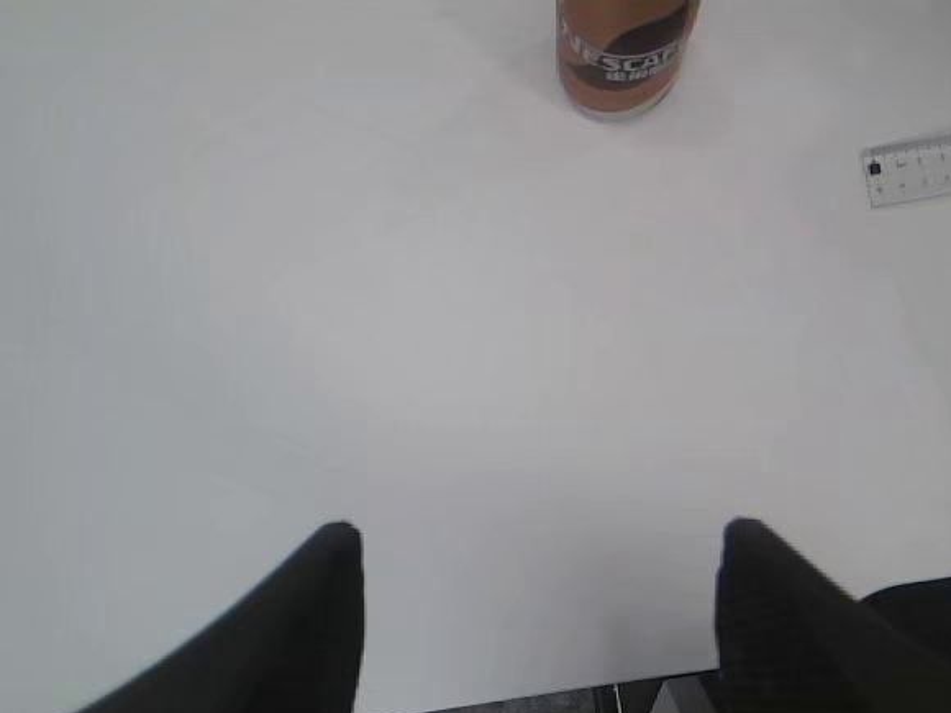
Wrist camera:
<question>How should the gripper move laterally to line up with the coffee bottle: to the right or to the left?</question>
<answer>right</answer>
<question>Which vertical direction in the image takes the gripper away from the coffee bottle, down or up?</question>
<answer>down</answer>
